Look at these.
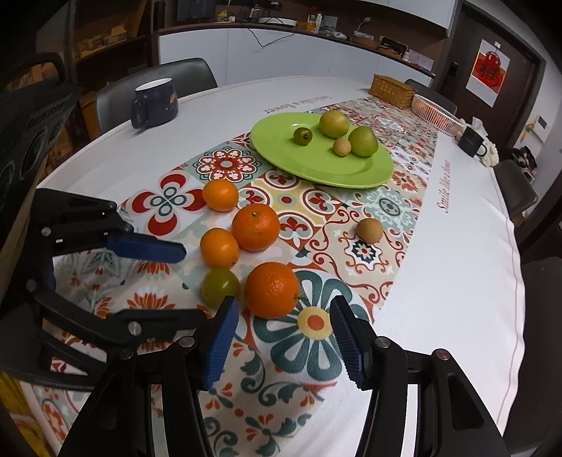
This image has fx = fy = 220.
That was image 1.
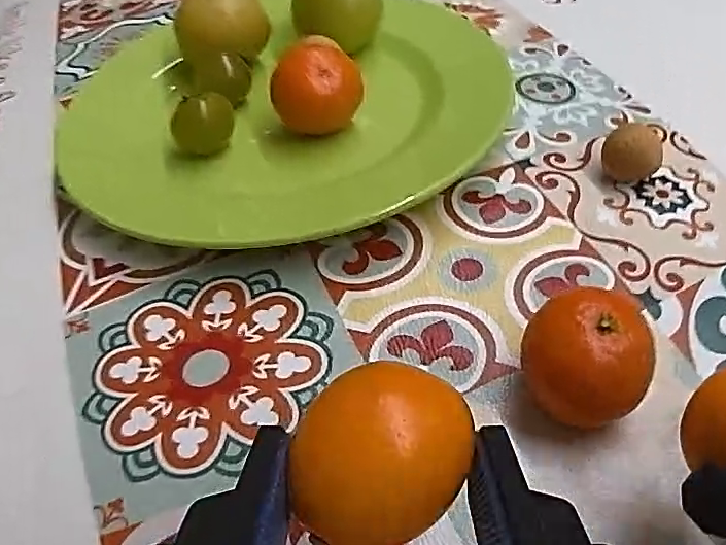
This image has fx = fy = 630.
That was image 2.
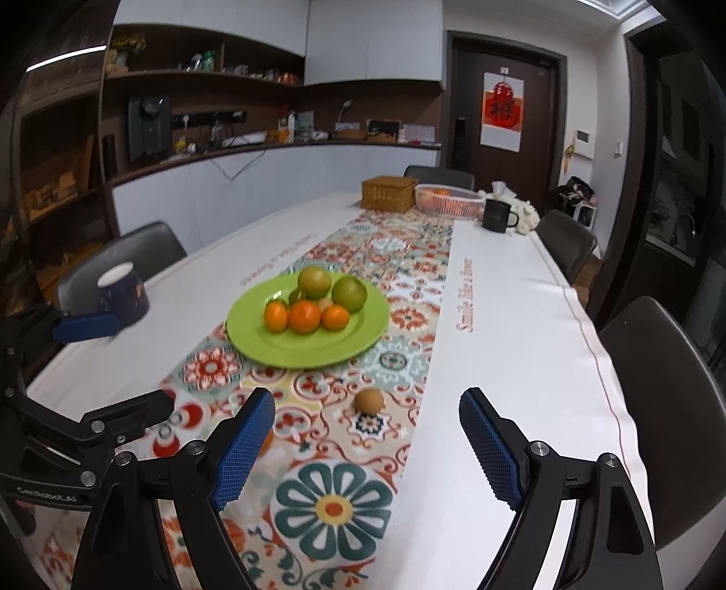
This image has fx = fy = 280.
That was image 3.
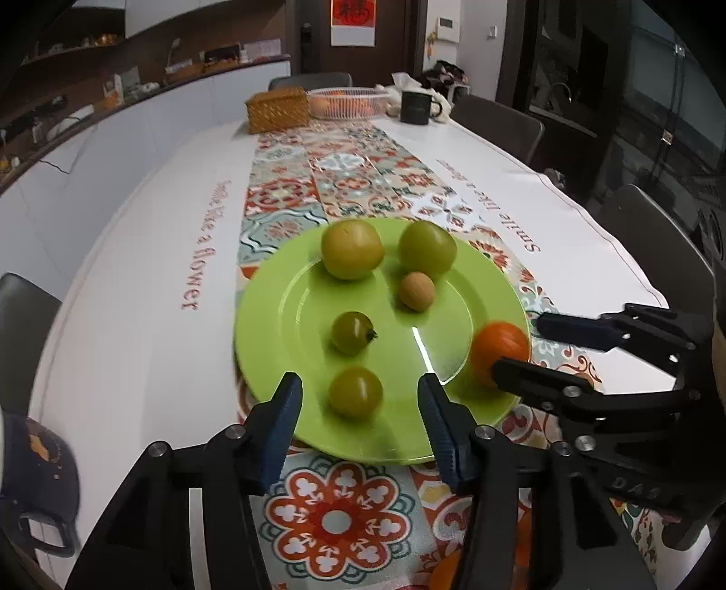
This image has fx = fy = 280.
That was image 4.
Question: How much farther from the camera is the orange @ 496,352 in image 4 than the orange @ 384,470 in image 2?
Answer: 3.5 centimeters.

